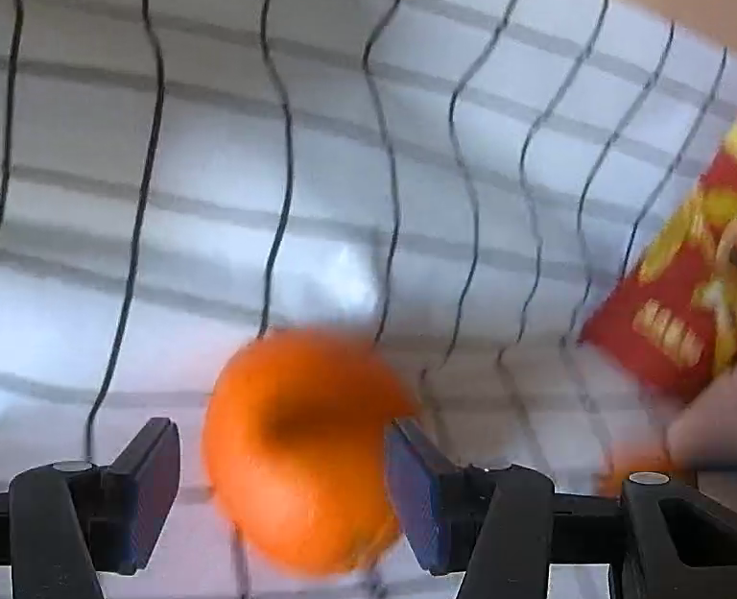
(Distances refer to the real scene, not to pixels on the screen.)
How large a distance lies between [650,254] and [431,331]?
5.02 inches

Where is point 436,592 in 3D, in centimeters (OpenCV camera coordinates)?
(2.6, 10.4, 24.0)

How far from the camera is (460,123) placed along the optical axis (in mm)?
312

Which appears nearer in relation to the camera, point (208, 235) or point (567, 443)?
point (208, 235)

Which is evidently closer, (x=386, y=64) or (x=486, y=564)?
(x=486, y=564)

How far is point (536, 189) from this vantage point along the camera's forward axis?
1.139 feet

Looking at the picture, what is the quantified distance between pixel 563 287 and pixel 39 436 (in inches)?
9.66

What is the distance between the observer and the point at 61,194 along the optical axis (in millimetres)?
215

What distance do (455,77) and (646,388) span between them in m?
0.199

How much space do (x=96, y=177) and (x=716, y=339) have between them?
0.301 meters

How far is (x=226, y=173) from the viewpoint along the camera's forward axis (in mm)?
227

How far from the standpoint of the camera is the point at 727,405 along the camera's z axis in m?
0.318

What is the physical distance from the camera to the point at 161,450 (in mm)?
123

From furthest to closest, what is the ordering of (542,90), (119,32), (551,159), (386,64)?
(551,159)
(542,90)
(386,64)
(119,32)

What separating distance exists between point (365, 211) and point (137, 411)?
0.345 ft

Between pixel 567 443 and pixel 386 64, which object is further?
pixel 567 443

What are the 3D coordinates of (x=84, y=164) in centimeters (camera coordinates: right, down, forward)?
(-8.9, -4.2, 21.2)

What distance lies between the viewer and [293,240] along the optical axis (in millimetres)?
243

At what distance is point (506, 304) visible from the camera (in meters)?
0.318

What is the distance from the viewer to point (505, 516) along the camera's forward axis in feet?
0.305

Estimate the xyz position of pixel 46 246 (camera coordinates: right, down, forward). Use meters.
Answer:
(-0.102, -0.016, 0.212)

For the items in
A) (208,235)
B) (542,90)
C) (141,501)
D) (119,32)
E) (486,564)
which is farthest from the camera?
(542,90)

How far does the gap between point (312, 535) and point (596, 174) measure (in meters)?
0.250
